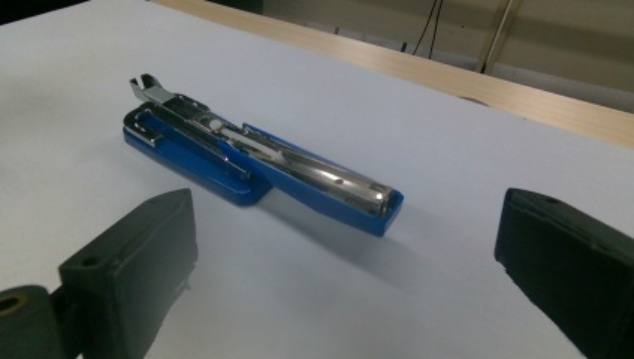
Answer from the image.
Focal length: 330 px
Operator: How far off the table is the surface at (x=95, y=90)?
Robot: It's 0.0 centimetres up.
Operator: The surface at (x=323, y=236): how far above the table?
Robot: It's 0.0 centimetres up.
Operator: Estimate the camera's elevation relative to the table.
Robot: It's 15.7 centimetres up.
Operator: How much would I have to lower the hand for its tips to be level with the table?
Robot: The drop is 7.0 centimetres.
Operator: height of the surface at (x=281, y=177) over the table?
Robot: It's 2.8 centimetres up.
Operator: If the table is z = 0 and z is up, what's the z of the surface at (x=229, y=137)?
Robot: It's 3.0 centimetres up.
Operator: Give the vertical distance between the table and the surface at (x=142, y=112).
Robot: It's 1.9 centimetres up.
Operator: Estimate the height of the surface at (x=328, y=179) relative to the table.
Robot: Its height is 3.6 centimetres.
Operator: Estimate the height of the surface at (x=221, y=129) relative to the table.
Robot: It's 3.1 centimetres up.
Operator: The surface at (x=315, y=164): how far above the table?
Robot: Its height is 3.5 centimetres.
